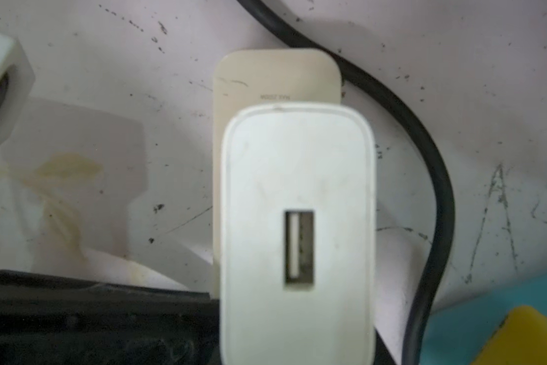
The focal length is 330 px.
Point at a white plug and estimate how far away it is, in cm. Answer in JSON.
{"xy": [298, 161], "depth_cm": 5.6}
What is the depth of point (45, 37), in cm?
14.6
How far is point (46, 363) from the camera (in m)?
0.08
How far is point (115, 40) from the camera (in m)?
0.14
